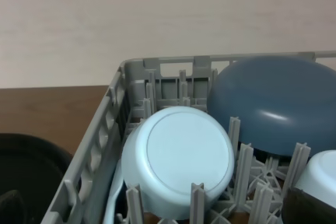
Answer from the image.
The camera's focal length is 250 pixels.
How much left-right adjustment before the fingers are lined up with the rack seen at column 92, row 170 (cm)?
6.5 cm to the left to line up with the rack seen at column 92, row 170.
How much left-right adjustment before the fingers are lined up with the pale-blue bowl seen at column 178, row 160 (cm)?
2.2 cm to the right to line up with the pale-blue bowl seen at column 178, row 160.
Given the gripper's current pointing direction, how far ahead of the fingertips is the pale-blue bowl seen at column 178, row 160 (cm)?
Around 12.2 cm to go.
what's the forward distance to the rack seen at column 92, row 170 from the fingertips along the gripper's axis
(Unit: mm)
146 mm along the approach axis.
